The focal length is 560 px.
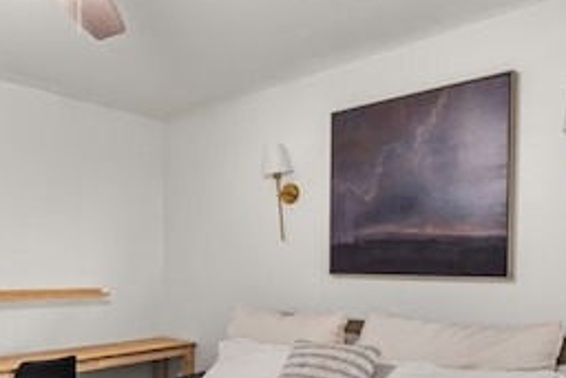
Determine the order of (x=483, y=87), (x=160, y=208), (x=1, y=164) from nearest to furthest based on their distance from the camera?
(x=483, y=87) → (x=1, y=164) → (x=160, y=208)

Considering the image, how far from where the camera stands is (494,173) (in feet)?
8.85

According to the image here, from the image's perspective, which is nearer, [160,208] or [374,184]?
[374,184]

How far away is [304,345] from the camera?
2402 millimetres

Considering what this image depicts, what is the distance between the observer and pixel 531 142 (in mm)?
2654

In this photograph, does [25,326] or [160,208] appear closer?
[25,326]

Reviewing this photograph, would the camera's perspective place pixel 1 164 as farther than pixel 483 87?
Yes

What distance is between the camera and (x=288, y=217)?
3.43 metres

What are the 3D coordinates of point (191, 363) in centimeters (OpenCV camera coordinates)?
(-66, 124, 376)

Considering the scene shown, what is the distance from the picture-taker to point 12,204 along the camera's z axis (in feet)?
10.9

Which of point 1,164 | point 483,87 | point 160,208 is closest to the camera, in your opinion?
point 483,87

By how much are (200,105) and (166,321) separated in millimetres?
1596

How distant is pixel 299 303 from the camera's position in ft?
10.8

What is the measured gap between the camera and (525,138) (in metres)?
2.67

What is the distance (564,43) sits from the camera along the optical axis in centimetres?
264

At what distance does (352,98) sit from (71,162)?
6.07ft

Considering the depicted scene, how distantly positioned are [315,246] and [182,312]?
1.27 m

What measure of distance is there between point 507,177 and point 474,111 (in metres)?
0.35

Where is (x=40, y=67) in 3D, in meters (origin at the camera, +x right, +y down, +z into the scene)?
(-1.40, -0.68, 3.19)

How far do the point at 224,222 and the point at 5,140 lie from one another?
1.47 metres

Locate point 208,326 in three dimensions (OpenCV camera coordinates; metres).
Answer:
(-0.53, 0.96, 3.75)

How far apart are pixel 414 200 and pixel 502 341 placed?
0.83 metres

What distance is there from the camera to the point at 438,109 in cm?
290
